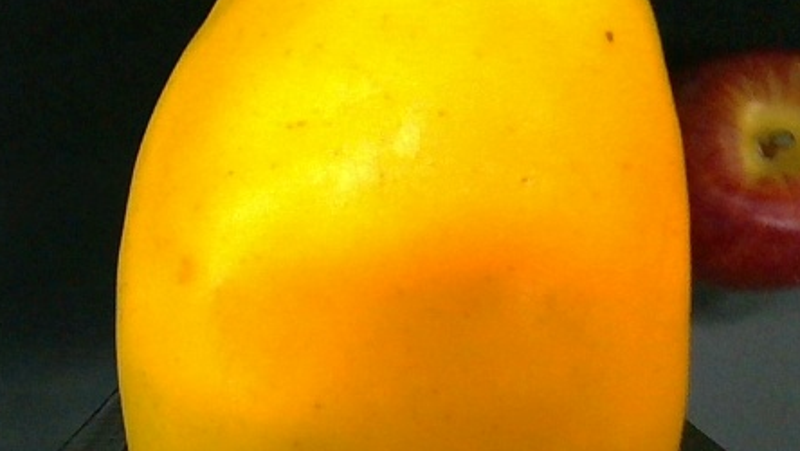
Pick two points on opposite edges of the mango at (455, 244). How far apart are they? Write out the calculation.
Physical size ≈ 5.5 cm
Endpoints: (121, 244), (689, 244)
Apparent size = 689 - 121 = 568 px
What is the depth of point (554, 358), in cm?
6.1
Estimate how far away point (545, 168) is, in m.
0.060
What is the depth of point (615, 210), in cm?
6.2
